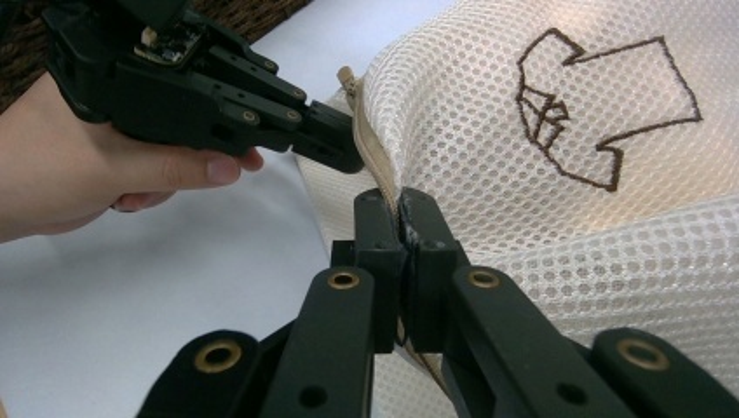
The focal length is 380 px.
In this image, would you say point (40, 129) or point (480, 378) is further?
point (40, 129)

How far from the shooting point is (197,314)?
0.727 feet

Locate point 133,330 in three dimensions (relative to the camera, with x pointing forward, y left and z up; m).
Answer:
(0.225, 0.140, -0.072)

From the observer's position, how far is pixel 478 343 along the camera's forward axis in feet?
0.208

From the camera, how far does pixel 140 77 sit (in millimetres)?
140

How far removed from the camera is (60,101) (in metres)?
0.161

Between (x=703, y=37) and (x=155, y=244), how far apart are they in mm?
347

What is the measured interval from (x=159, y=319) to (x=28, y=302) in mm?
103

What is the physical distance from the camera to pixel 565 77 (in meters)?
0.191

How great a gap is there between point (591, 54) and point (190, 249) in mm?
260

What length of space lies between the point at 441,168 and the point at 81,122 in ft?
0.525

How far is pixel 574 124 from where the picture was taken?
187 mm

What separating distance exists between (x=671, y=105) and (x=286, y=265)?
225 mm

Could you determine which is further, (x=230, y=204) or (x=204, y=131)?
(x=230, y=204)

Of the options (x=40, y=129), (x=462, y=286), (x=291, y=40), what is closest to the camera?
(x=462, y=286)

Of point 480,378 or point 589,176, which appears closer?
point 480,378

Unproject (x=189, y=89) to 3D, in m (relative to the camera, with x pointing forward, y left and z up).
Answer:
(0.147, 0.070, 0.047)

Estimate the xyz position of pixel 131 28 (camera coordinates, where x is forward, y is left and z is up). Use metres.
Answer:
(0.147, 0.093, 0.071)

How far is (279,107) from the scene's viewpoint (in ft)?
0.579

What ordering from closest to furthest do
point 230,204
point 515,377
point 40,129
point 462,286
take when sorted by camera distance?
point 515,377
point 462,286
point 40,129
point 230,204

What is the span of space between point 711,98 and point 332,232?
215mm

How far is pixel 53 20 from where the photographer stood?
0.133m

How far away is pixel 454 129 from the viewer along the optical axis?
0.177m
